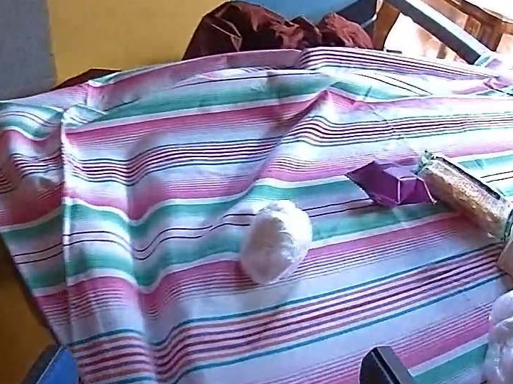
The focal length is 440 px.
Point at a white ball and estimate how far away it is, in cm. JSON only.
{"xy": [277, 242], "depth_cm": 28.1}
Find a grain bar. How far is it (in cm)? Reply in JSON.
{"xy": [466, 196], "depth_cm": 33.8}
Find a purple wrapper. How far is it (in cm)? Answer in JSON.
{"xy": [388, 185], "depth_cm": 32.5}
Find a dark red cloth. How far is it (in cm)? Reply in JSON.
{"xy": [277, 33], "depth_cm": 60.9}
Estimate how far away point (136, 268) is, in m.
0.304
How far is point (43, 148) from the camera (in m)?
0.364
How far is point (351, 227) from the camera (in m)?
0.334
